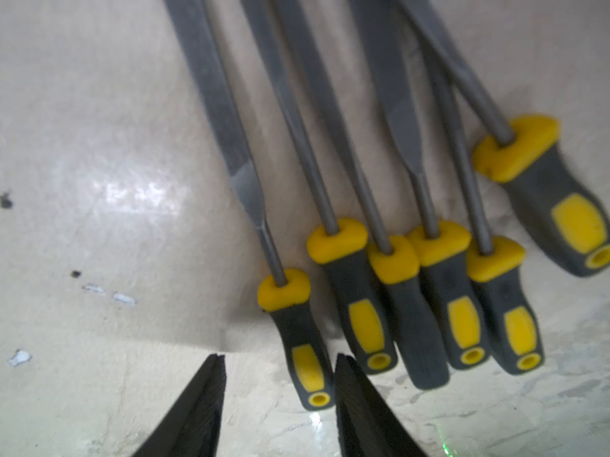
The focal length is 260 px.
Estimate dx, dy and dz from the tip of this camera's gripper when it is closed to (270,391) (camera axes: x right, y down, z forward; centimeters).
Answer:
(-0.8, 2.1, 2.5)

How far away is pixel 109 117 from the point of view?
5.7 cm

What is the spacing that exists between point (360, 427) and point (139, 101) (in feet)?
0.319

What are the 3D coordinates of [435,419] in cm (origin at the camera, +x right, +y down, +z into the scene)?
(7.4, 10.2, 15.6)

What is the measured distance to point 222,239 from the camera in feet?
0.254

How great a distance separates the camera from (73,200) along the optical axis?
2.53 inches

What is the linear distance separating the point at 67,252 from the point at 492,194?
0.434 ft

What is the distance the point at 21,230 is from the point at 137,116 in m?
0.049

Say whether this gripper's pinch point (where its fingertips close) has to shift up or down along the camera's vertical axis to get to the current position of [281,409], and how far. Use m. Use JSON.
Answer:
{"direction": "down", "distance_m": 0.035}

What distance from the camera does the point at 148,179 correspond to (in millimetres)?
65

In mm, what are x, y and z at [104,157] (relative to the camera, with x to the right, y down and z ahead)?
(-51, -17, 61)

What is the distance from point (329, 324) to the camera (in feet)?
0.340

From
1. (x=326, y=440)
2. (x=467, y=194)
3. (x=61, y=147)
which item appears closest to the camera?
(x=61, y=147)

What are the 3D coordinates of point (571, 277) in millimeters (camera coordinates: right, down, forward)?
(103, 18, 111)

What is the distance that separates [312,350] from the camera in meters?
0.089

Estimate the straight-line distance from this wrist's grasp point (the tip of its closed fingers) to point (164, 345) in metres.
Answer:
0.047

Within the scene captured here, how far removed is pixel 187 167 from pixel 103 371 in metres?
0.091

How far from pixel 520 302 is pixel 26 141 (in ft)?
0.496

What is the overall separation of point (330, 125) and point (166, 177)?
4.5 centimetres

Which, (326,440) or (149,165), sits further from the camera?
(326,440)

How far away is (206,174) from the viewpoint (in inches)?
2.66

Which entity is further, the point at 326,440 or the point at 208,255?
the point at 326,440

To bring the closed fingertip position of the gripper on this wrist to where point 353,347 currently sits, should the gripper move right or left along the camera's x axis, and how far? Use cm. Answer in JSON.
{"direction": "right", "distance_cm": 2.5}

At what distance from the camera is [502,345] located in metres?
0.102

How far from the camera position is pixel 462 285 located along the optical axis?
0.284 feet

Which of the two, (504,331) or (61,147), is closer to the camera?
(61,147)

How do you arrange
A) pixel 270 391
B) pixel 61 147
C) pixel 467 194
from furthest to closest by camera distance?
pixel 270 391
pixel 467 194
pixel 61 147
